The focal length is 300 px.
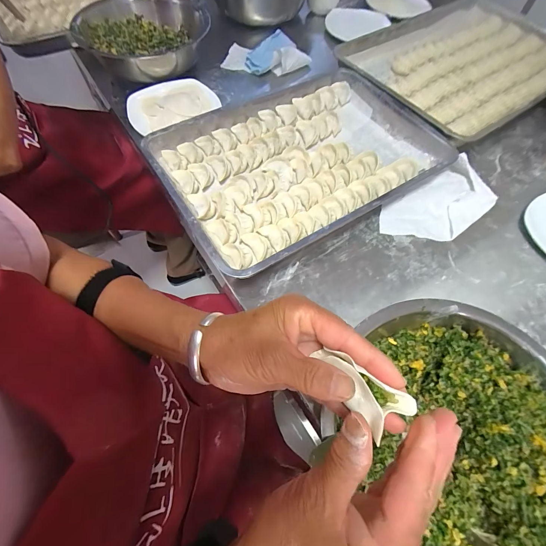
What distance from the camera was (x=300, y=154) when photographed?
0.592m

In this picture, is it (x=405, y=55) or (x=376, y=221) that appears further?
(x=405, y=55)

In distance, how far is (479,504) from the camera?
31.8 centimetres

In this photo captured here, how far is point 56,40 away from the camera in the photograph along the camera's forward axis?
761 mm

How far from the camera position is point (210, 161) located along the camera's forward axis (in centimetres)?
57.0

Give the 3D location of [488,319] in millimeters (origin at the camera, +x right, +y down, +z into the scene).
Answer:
(258, 56, 355)

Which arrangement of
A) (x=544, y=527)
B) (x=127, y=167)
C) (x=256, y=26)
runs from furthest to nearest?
1. (x=256, y=26)
2. (x=127, y=167)
3. (x=544, y=527)

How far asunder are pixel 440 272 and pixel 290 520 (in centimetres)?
43.7

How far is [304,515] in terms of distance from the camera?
0.157 m

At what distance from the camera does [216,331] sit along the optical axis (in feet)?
0.693

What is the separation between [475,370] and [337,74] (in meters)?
0.675

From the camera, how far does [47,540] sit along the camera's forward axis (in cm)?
15.3

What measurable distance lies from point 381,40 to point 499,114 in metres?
0.362

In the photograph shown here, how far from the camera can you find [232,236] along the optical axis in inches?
18.82

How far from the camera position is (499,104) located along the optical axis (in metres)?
0.668

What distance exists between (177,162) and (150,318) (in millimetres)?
409

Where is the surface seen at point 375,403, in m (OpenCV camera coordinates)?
(0.062, 0.080, 0.180)

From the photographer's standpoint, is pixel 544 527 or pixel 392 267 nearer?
pixel 544 527

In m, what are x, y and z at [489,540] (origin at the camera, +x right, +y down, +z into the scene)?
(0.230, 0.284, 0.311)

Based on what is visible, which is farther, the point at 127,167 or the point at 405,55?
the point at 405,55

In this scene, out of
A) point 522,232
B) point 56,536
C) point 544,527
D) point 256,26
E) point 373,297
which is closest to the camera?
point 56,536

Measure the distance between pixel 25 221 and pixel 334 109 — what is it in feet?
2.124

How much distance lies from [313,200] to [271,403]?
1.441 feet
